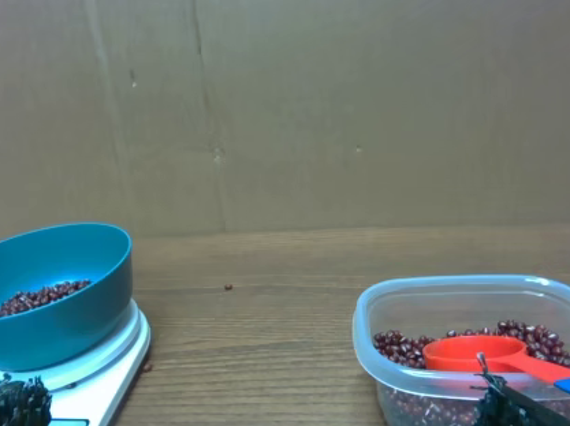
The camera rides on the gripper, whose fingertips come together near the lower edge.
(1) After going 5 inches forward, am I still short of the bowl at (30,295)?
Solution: yes
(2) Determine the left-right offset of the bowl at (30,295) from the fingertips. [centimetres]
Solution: I'd say 22.9 centimetres left.
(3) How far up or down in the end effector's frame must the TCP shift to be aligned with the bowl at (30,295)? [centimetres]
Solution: Move the gripper 15.1 centimetres down.
